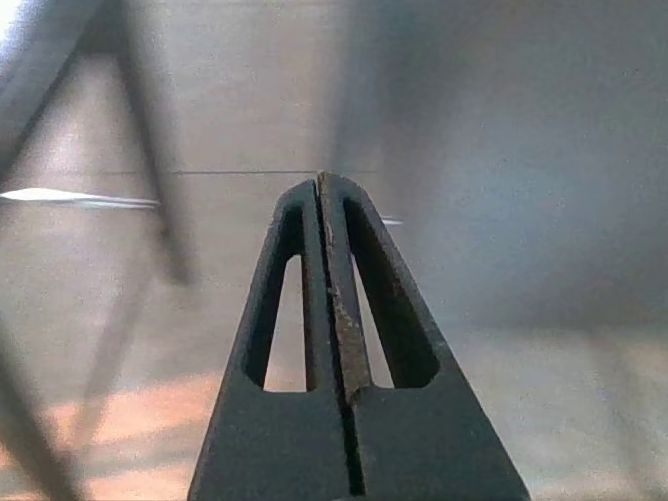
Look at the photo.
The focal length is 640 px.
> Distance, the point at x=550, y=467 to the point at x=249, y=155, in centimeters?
Somewhere around 72.6cm.
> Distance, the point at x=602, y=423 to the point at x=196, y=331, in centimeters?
Somewhere around 59.0cm.
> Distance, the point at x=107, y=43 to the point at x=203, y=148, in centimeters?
Somewhere around 67.2cm.
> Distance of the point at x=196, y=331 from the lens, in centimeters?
That's 97.2cm.
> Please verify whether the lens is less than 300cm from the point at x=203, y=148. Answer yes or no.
Yes
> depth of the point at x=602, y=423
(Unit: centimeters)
It's about 93.0cm away.
